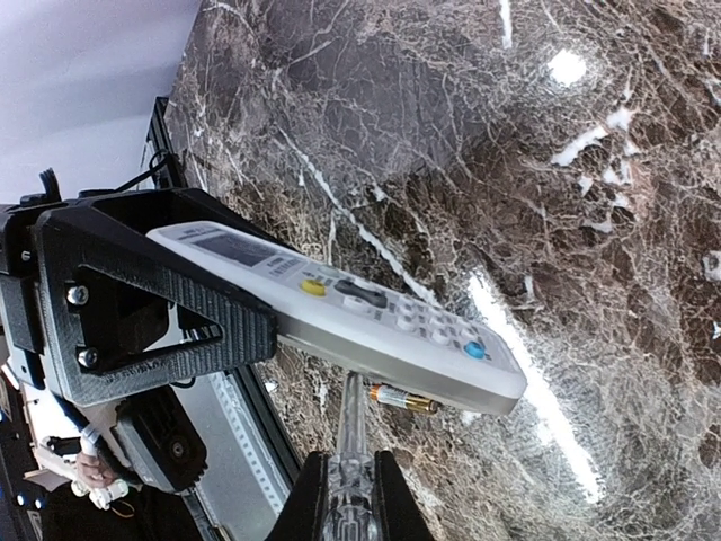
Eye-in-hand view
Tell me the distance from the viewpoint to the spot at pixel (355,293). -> 12.0cm.
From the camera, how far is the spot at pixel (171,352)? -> Close to 10.5cm.
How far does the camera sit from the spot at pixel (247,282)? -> Somewhere near 10.6cm.
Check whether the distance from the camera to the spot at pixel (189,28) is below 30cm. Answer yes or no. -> No.
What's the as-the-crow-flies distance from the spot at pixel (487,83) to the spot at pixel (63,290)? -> About 17.9cm.
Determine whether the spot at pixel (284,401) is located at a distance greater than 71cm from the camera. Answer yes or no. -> No.
